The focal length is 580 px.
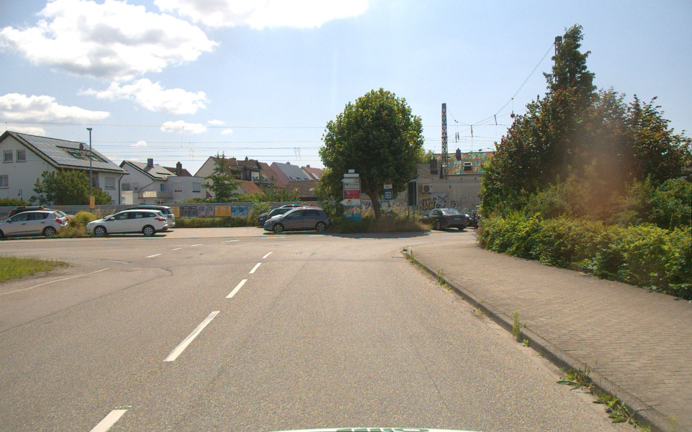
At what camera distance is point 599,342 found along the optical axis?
20.1ft

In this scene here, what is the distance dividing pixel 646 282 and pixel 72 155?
236 ft

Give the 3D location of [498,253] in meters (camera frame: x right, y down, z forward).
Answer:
(4.38, 1.17, 17.40)

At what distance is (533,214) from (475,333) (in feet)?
34.5

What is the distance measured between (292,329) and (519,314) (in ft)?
9.32

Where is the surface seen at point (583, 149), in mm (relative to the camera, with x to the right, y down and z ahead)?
(7748, -2002, 19447)

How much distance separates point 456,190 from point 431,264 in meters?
31.4

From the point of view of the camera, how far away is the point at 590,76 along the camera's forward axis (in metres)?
24.0

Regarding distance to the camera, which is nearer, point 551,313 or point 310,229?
point 551,313

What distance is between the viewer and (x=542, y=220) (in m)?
16.6

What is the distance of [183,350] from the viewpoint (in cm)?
655

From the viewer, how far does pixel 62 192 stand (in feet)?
193

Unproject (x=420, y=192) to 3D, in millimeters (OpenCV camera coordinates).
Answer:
(5428, -1473, 45624)

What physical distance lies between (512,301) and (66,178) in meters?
61.4

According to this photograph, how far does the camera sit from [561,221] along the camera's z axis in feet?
46.6

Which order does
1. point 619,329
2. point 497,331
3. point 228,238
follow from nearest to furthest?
point 619,329 < point 497,331 < point 228,238

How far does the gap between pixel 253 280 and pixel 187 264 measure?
615cm

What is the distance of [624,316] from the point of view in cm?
738

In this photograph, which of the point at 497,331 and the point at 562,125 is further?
the point at 562,125

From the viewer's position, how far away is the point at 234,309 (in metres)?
9.19

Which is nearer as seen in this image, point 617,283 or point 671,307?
point 671,307

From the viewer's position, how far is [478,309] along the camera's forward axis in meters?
9.02

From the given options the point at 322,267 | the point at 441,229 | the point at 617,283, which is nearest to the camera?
the point at 617,283
